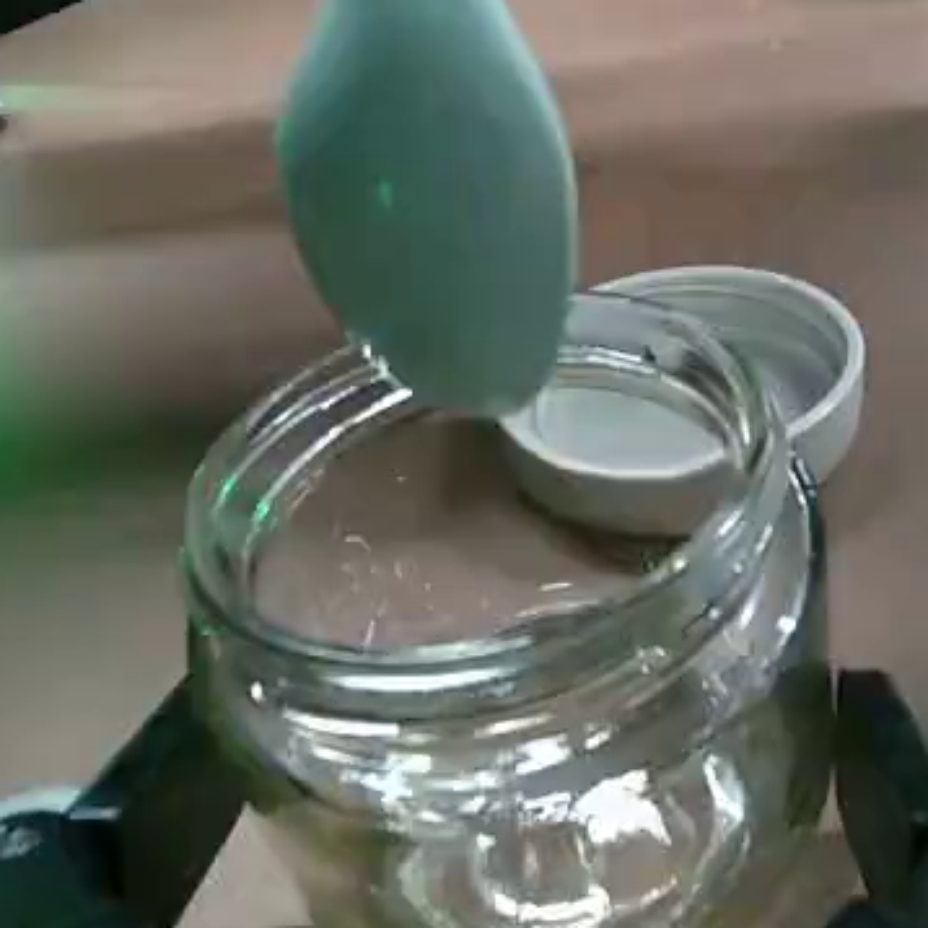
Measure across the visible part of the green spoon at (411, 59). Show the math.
Actual span ≈ 3.7 cm
Opposite edges: (299, 59), (537, 59)
Span in the image = 537 - 299 = 238 px
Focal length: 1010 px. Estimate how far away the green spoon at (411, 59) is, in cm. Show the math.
Distance from the camera = focal length * actual span / span in the image = 1010 * 3.7 / 238 = 15.7 cm
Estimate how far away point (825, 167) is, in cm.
36.0
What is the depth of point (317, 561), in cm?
18.1
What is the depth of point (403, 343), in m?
0.17
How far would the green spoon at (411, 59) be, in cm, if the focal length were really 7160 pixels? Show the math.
Distance from the camera = focal length * actual span / span in the image = 7160 * 3.7 / 238 = 111.3 cm
